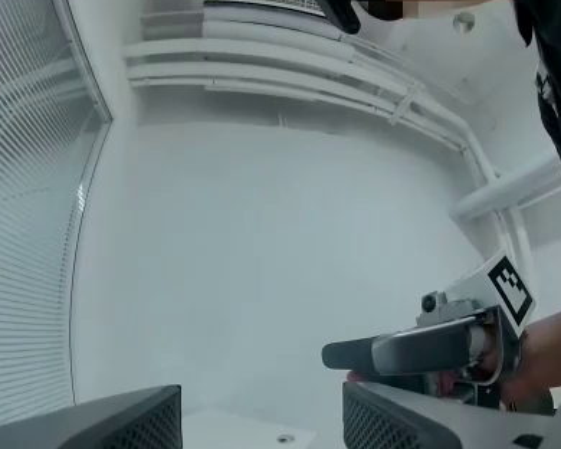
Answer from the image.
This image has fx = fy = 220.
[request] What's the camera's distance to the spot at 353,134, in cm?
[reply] Approximately 193.8 cm.
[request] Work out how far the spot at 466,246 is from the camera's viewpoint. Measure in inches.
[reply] Approximately 71.7 in.
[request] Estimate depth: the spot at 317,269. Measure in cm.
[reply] Approximately 125.3 cm.
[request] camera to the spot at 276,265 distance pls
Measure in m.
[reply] Approximately 1.196 m.
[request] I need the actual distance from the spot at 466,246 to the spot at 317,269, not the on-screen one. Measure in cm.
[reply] Approximately 176.1 cm.
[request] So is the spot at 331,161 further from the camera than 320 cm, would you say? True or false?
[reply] False.
